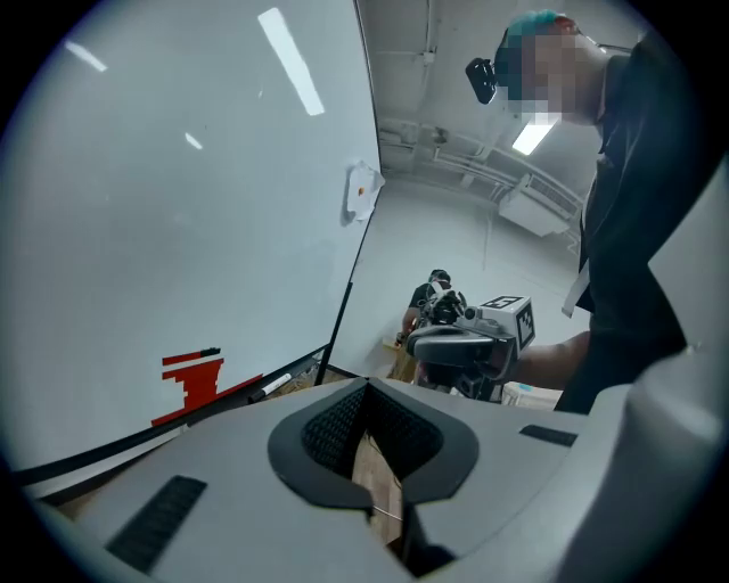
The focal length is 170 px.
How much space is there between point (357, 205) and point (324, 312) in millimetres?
443

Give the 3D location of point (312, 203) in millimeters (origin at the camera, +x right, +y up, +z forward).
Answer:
(-130, 217, 383)

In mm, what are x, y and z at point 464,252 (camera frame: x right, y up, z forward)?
(1639, 663, 2606)

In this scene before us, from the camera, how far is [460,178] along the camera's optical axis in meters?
2.528

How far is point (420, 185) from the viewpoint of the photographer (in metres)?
2.804

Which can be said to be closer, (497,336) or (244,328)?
(497,336)

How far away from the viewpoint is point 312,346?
2.154 ft

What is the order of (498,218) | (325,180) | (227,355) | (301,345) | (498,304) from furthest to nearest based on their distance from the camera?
1. (498,218)
2. (301,345)
3. (325,180)
4. (227,355)
5. (498,304)

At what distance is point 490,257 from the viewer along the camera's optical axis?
256.6 cm

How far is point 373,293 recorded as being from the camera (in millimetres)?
2612

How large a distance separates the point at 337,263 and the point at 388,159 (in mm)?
2855

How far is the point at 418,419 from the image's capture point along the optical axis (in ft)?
0.209

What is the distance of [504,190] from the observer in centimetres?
234.1

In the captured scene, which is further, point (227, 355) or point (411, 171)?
point (411, 171)

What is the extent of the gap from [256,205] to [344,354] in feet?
8.390

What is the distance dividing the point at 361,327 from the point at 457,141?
3076 millimetres

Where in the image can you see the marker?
(272, 382)

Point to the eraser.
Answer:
(195, 377)

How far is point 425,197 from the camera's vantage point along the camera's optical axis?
2764 millimetres
